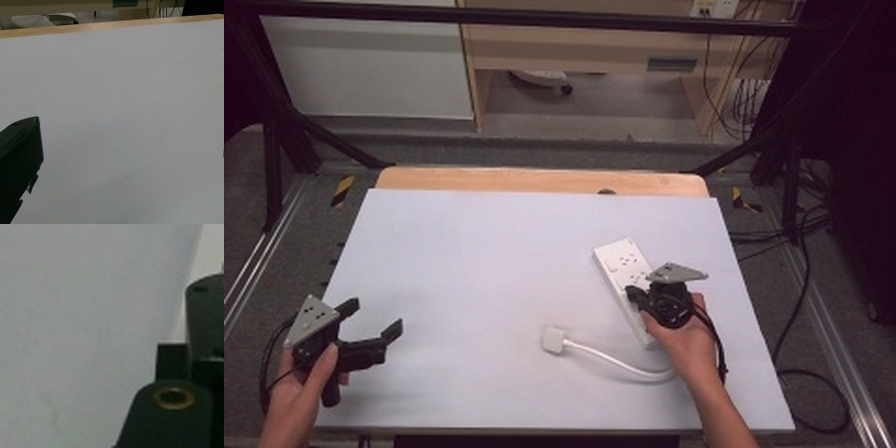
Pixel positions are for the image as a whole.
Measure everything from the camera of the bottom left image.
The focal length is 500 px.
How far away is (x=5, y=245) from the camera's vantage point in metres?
0.172

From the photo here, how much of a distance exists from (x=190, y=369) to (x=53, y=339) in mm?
77

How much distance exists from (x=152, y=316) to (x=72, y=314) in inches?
0.96

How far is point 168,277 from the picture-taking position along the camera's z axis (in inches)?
6.11

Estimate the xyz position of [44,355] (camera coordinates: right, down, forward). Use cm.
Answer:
(-1.9, 0.5, 14.9)

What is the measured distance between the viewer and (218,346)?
0.262ft

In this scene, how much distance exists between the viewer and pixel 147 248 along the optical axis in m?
0.162

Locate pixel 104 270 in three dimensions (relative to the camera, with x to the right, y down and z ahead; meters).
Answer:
(-0.002, -0.021, 0.160)

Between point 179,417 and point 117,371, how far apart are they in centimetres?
7.5

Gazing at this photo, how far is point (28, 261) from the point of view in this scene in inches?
6.56

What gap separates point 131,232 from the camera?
0.546 feet

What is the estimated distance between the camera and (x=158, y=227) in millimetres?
166

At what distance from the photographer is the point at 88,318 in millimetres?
152

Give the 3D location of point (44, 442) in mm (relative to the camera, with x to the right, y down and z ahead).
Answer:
(-17, 27, 136)

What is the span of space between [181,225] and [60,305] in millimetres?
49

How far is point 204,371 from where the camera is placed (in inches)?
3.07
